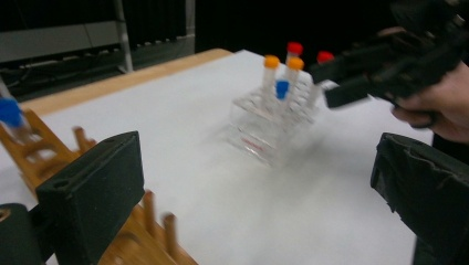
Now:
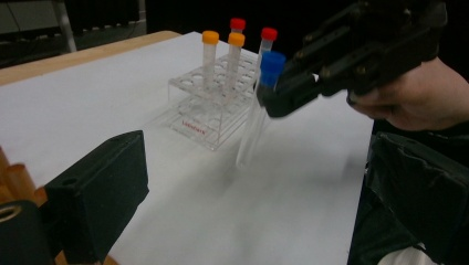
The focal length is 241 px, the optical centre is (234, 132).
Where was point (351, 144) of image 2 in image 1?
hidden
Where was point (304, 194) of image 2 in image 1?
[360, 215]
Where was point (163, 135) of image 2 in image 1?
[223, 149]
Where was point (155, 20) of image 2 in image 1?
[203, 36]
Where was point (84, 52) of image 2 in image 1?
[148, 70]
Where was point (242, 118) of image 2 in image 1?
[295, 136]
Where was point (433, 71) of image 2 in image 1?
moved
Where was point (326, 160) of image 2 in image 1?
hidden
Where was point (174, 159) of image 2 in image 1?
[234, 172]
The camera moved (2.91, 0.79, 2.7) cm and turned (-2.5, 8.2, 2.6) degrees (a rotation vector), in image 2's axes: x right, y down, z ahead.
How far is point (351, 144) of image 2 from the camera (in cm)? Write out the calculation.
Same point in image 1: hidden, so can't triangulate
Estimated depth ≈ 36.9 cm
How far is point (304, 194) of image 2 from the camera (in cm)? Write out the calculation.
Same point in image 1: (360, 215)
Lens distortion: small
With the camera's turn undone = (360, 215) rotated by (2.5, -8.2, -2.6) degrees = (321, 194)
Disparity in x = 321 - 304 = 17 px
Pixels from centre = 321 - 234 = 87 px
Depth = (focal length * move right - pixels from centre * move ahead) / disparity = (241 * 2.91 - 87 * 2.7) / 17 = (701.31 - 234.9) / 17 = 466.41 / 17 = 27.4 cm
